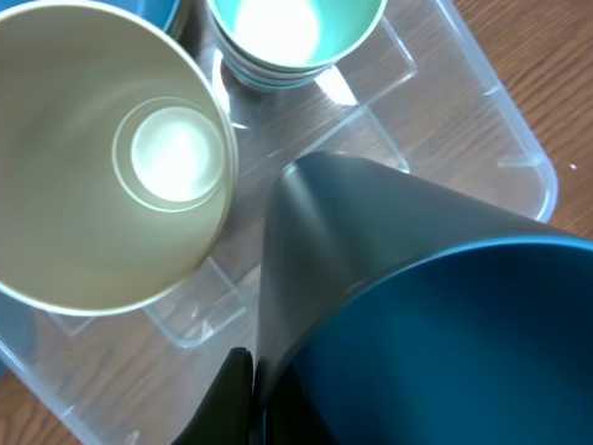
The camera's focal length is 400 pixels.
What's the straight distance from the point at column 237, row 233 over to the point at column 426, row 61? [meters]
Roughly 0.20 m.
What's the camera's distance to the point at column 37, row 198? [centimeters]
Roughly 15 cm.
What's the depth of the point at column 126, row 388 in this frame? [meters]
Roughly 0.34 m.
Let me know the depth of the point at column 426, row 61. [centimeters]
Roughly 32 cm.
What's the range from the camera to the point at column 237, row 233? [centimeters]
Roughly 33 cm.
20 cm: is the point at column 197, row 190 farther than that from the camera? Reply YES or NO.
YES.
